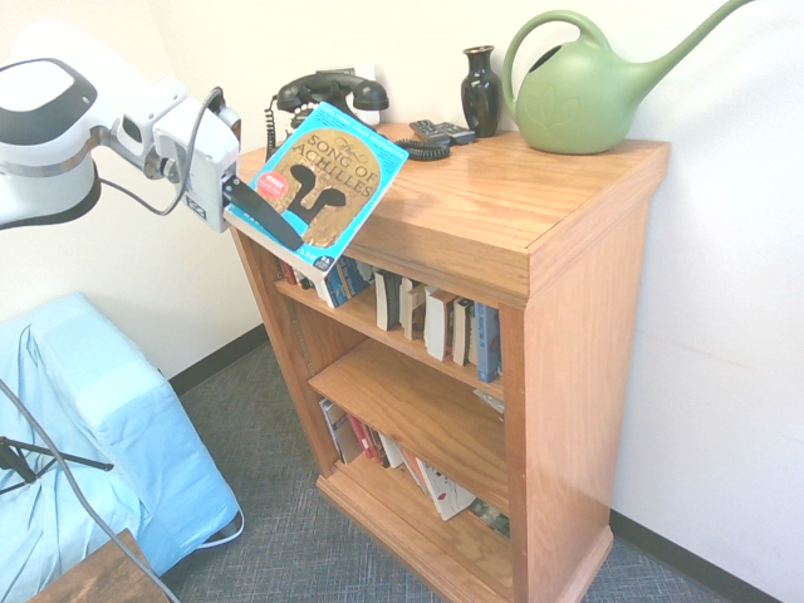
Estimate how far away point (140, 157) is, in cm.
52.6
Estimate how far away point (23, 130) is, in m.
0.46
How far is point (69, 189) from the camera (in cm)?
53.9
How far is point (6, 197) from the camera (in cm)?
53.7
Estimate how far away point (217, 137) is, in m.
0.47
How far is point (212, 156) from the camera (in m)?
0.47
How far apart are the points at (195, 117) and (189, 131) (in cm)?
1.7
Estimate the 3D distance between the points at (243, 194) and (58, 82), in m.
0.19
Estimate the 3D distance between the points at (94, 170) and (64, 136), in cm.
9.6
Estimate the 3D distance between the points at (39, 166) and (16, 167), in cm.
2.0
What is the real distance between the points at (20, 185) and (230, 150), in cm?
22.4
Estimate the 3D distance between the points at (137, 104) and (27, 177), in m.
0.14
